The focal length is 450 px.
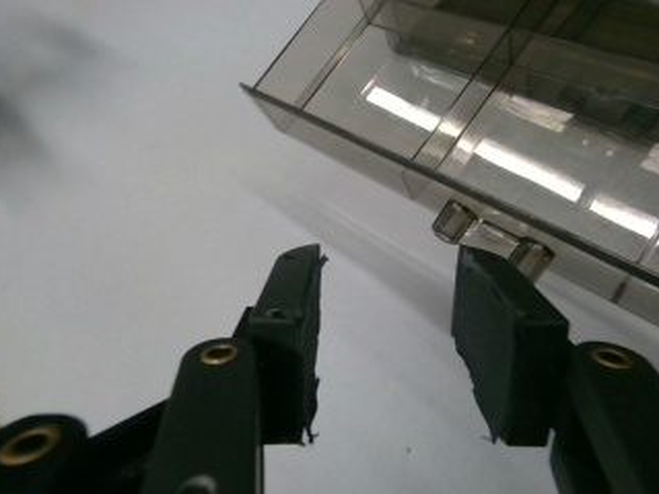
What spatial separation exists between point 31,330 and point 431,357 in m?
0.21

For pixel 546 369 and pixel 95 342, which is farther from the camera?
pixel 95 342

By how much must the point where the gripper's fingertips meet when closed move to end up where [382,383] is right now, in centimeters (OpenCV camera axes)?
(0.7, 4.4, 5.3)

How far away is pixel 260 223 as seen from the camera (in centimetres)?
22.0

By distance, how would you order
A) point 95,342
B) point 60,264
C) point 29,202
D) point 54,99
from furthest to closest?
1. point 54,99
2. point 29,202
3. point 60,264
4. point 95,342

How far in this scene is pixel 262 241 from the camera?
215mm

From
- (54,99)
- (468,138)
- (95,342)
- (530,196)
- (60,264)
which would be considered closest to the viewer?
(530,196)

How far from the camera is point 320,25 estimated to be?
0.19m

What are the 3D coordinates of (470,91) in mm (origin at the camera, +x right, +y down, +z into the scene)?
(67, -74, 211)

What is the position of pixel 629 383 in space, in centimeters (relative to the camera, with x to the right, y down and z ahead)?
(4.1, 1.9, 6.0)

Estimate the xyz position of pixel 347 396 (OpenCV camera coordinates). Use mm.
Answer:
(7, 56, 168)

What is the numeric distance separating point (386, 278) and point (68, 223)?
0.662 ft

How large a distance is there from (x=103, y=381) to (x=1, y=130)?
0.843 ft

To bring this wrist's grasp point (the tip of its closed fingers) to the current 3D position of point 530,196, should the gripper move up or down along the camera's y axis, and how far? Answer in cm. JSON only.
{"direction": "up", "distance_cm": 2.7}

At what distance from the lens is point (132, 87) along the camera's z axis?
31.6 cm

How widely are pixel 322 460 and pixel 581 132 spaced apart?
165mm

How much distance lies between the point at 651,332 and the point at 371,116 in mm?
151

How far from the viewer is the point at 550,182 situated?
177 millimetres

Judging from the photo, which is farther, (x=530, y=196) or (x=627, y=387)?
(x=530, y=196)

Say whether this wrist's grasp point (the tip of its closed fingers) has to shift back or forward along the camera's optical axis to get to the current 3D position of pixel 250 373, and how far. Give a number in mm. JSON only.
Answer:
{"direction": "back", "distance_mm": 47}

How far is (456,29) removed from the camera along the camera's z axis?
193 millimetres

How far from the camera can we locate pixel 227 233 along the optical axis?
8.83 inches

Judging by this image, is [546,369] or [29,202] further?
[29,202]

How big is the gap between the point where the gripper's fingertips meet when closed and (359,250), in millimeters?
82

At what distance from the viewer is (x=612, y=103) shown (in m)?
0.17

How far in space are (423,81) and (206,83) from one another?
0.14 metres

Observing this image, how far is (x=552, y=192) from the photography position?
0.17 metres
